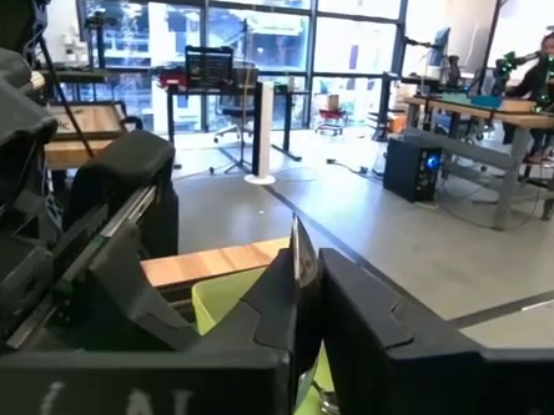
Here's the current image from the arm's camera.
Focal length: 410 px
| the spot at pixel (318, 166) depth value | 428 cm. |
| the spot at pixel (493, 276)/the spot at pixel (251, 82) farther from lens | The spot at pixel (251, 82). |
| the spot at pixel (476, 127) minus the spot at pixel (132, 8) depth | -69 cm. |
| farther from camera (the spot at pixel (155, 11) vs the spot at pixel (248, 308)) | The spot at pixel (155, 11). |
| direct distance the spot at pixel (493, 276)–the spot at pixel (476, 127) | 156 cm. |
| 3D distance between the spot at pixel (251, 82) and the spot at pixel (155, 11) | 140 cm. |
